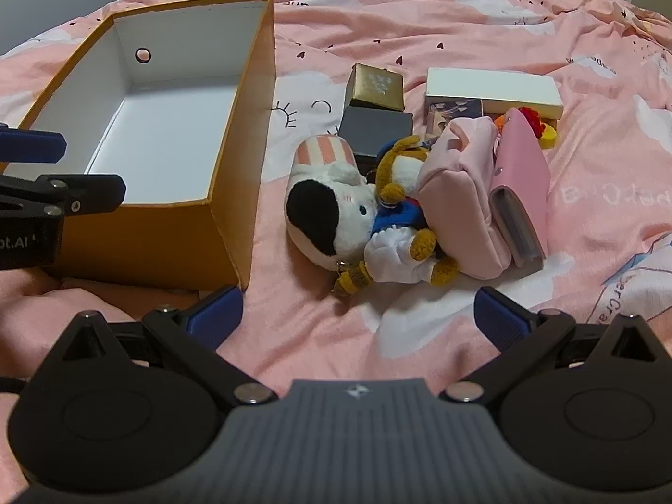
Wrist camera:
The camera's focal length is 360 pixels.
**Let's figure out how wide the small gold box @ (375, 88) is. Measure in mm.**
63 mm

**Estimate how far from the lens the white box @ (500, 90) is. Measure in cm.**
36.0 cm

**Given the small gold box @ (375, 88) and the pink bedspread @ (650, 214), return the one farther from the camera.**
the small gold box

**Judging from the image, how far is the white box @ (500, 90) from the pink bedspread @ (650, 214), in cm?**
21.5 cm

